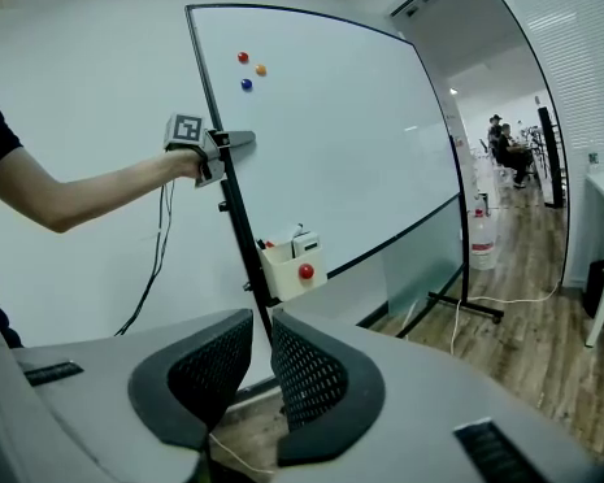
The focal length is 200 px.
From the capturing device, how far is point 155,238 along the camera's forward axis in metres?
0.70

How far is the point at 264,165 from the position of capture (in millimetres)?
442

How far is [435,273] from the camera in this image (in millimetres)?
1576

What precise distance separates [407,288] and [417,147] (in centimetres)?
104.7

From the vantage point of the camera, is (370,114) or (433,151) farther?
(433,151)

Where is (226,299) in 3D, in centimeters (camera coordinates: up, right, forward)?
(-28.8, -35.3, 89.7)

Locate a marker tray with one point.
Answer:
(289, 266)

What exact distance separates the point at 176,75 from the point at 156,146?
386 mm

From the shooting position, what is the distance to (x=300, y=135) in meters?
0.48

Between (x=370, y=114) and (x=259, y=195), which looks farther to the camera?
(x=370, y=114)

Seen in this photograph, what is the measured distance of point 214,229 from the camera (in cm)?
82.0

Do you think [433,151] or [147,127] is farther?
[433,151]

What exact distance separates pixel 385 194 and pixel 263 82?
1.712 feet

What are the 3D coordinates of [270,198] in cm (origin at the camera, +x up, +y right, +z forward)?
(10.5, -7.4, 46.3)

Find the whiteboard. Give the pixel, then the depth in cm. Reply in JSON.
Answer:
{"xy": [340, 139], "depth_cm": 55.3}

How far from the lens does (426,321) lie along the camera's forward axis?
4.352 feet

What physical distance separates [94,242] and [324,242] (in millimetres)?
945

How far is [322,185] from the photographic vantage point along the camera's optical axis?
1.753ft

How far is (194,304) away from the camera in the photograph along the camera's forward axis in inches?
32.58
